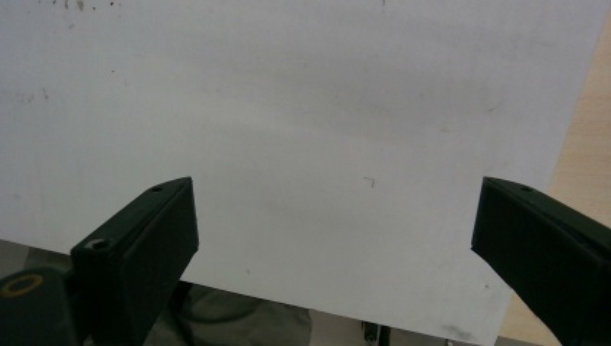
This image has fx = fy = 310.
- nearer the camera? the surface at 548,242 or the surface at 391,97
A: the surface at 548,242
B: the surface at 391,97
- A
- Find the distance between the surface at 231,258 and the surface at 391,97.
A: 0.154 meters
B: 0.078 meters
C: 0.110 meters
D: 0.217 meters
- A
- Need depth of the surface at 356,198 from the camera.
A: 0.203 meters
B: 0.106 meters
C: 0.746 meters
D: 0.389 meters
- A
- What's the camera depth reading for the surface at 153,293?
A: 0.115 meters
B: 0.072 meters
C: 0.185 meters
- B
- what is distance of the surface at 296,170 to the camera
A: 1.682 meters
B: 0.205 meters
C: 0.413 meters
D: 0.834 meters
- B
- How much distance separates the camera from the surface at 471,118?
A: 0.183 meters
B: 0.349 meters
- A
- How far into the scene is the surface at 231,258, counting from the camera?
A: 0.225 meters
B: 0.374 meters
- A
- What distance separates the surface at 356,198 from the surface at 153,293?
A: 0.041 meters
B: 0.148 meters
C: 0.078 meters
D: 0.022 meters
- B
